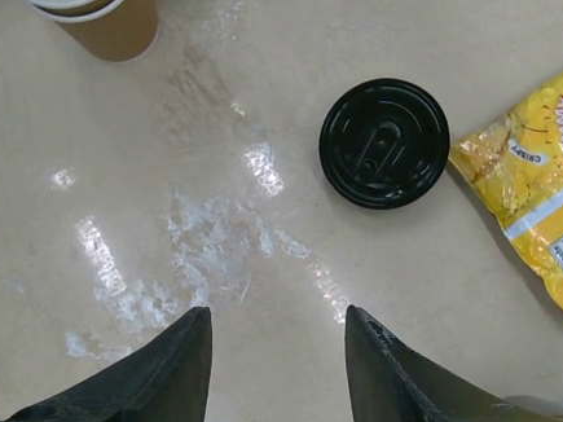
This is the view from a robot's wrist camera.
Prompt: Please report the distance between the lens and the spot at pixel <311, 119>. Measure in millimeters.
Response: 417

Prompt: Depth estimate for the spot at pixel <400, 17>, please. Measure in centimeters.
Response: 43.1

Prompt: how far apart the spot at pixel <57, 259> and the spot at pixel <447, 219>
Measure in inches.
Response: 12.2

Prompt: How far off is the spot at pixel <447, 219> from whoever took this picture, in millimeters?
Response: 396

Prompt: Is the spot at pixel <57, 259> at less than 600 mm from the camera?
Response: yes

